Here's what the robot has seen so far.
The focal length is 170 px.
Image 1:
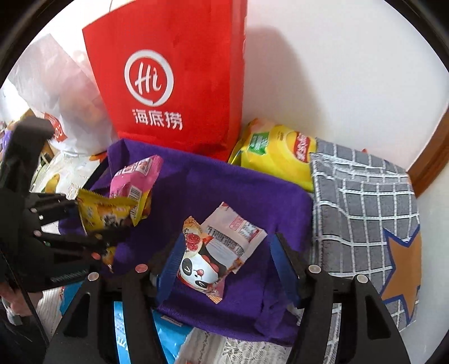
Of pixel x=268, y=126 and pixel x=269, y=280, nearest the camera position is pixel x=269, y=280.
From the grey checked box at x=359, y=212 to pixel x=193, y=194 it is 10.3 inches.
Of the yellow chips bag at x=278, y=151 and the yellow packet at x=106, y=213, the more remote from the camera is the yellow chips bag.
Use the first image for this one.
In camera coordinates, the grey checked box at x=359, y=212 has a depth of 8.3 inches.
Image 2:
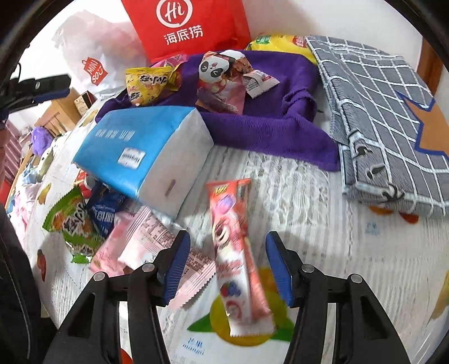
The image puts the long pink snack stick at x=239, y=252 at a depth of 4.0 inches.
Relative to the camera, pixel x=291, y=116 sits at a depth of 5.1 inches.
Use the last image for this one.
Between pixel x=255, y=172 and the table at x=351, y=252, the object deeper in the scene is pixel x=255, y=172.
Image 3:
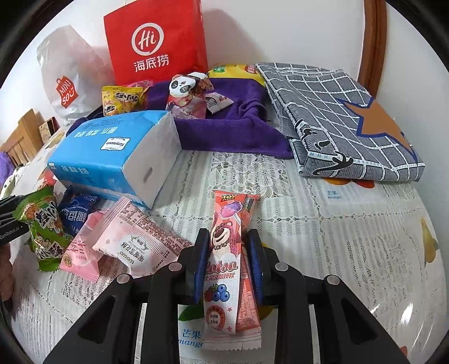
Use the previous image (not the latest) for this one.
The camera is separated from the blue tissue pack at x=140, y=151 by 4.4 inches.
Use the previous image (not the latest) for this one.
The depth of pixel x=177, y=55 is 9.1 inches.
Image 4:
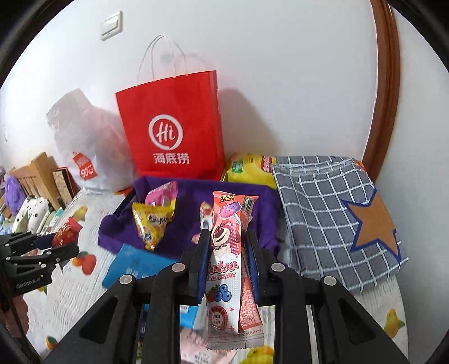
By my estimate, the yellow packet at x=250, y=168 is 16.3 inches from the camera.
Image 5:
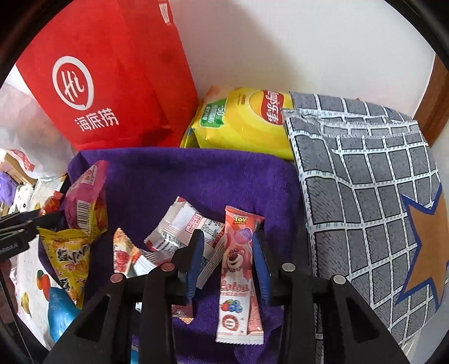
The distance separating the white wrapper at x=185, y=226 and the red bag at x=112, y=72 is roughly 6.6 inches.
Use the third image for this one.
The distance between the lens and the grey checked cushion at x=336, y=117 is 8.4 inches.
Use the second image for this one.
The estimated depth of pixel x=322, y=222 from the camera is 4.8 inches.
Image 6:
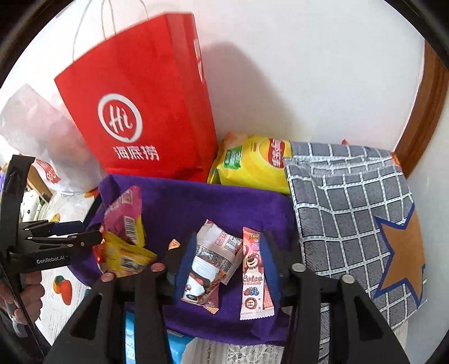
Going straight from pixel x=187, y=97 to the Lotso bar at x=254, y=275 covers 8.3 inches.
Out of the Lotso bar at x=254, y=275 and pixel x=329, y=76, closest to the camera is the Lotso bar at x=254, y=275.
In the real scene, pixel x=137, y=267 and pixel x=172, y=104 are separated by 7.9 inches, point to point.
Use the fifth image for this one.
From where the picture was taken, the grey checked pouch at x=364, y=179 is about 5.9 inches away.
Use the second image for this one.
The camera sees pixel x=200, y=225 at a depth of 5.5 inches.
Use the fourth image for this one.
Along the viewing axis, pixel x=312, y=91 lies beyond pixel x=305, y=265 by 5.5 inches.
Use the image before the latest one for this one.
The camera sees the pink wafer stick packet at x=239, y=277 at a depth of 4.6 inches.
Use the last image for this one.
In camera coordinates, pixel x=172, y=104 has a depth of 6.7 inches.
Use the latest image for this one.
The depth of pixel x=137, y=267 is 7.1 inches.
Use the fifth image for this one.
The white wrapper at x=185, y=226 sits 6.1 inches from the camera.
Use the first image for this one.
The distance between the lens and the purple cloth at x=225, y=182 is 10.0 inches.
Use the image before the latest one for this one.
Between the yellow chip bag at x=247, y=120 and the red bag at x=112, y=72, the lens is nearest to the red bag.
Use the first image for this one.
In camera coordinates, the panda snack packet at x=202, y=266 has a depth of 5.4 inches.
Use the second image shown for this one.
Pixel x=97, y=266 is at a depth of 4.6 inches.
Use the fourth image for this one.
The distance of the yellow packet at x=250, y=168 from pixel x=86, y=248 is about 17.4 inches.
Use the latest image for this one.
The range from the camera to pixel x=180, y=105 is 6.7 inches.
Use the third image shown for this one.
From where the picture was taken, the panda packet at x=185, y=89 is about 7.2 inches away.
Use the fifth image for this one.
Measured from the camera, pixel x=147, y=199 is 7.7 inches away.
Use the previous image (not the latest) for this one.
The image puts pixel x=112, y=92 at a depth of 4.9 inches.
